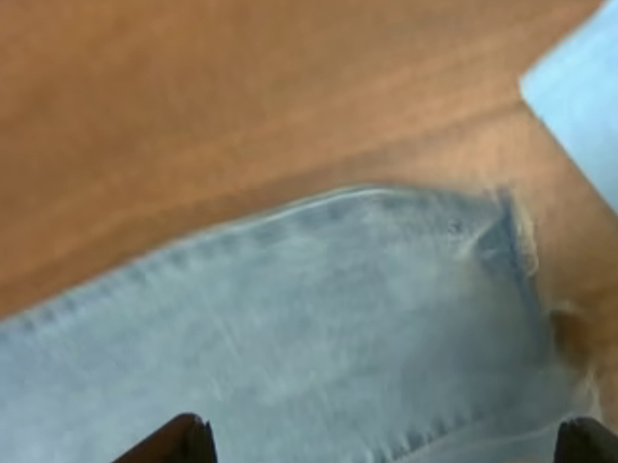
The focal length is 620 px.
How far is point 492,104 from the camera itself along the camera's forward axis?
26.2cm

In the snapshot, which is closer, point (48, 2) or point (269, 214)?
point (269, 214)

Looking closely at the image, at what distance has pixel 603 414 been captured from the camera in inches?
9.65

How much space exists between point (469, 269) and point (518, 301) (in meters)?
0.025

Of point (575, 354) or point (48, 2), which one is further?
point (48, 2)

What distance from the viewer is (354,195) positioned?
0.283 metres

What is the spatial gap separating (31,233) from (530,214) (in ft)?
0.843

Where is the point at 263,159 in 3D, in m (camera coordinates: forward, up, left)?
(0.299, 0.034, 0.021)

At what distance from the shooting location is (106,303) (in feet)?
1.074

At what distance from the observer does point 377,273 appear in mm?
279

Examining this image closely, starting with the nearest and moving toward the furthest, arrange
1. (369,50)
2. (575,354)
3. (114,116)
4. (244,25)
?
1. (575,354)
2. (369,50)
3. (244,25)
4. (114,116)

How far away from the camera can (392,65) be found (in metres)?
0.277

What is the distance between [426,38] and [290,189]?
94mm

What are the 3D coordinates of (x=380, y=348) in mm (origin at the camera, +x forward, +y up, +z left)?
(278, -53, -33)

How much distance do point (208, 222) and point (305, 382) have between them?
0.091m

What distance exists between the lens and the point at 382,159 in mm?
279

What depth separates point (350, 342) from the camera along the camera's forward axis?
0.283 m

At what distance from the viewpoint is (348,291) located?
0.931 feet

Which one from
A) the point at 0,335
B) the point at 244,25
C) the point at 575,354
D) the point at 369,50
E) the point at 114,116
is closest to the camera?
the point at 575,354

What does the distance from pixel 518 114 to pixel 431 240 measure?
6.7cm

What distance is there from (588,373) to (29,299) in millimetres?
283

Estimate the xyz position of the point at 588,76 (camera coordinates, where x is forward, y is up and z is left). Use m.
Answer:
(0.241, 0.064, -0.116)

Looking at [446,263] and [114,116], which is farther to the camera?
[114,116]
